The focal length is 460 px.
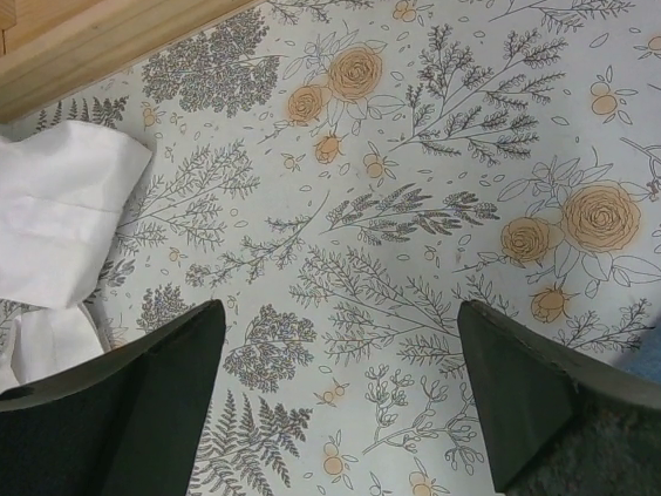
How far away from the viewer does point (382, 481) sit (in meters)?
0.28

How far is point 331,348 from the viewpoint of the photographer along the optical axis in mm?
300

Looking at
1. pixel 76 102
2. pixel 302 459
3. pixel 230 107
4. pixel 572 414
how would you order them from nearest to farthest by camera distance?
pixel 572 414 → pixel 302 459 → pixel 230 107 → pixel 76 102

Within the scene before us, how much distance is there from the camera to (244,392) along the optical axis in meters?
0.32

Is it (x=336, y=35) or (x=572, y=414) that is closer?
(x=572, y=414)

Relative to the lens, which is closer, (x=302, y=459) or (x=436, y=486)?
(x=436, y=486)

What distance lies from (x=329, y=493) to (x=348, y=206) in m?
0.18

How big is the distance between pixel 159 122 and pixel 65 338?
0.646 feet

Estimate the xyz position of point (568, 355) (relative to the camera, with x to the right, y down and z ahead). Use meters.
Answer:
(0.050, 0.023, 0.094)

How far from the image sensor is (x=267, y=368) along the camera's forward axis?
0.32 meters

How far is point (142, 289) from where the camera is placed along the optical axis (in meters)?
0.36

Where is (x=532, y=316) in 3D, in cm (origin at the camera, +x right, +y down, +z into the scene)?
(11.5, 3.9, 25.7)

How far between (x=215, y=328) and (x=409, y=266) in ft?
0.56

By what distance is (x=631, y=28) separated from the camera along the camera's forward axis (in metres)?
0.26

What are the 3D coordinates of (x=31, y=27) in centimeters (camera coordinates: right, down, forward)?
(-28.5, -21.0, 44.4)

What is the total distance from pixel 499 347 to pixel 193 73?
1.122ft

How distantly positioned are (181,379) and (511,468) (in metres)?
0.08

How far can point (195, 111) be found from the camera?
0.36m

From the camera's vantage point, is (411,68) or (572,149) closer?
(572,149)

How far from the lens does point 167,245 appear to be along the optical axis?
1.181 ft

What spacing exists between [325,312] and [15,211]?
259 millimetres

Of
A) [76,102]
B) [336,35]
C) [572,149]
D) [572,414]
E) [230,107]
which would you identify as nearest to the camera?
[572,414]

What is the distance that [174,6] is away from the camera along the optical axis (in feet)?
1.12
